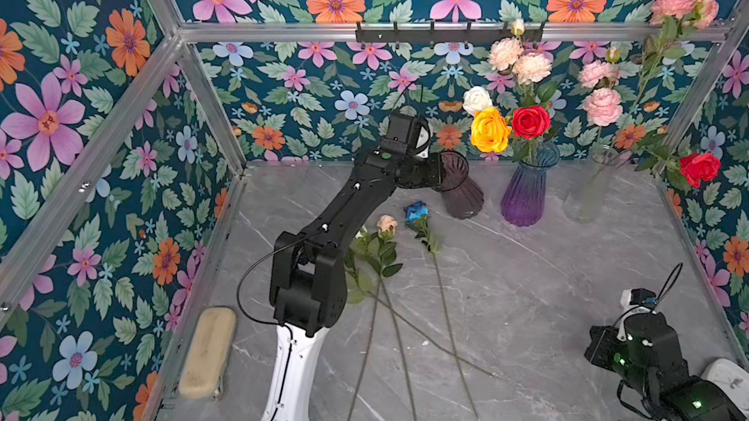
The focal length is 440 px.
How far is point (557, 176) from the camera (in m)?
1.21
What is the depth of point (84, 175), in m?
0.67
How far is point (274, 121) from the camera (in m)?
1.15
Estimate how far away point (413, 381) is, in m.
0.86
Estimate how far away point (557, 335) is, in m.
0.92
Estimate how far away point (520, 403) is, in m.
0.83
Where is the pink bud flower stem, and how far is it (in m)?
(698, 5), 0.861 m
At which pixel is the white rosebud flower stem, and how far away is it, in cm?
(475, 98), 74.5 cm
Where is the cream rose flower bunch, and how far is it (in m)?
(511, 54), 0.880 m
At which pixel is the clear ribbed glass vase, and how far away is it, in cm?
(594, 188), 102.7 cm
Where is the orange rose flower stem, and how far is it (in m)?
(490, 131), 0.700 m
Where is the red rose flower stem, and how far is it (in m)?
(688, 172), 0.716 m
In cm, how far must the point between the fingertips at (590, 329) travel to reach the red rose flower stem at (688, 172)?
33.0
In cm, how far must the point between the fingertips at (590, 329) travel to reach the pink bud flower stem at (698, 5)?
66.8
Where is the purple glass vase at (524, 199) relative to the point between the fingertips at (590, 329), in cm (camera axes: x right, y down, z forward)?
-8.0, -24.7, 19.6
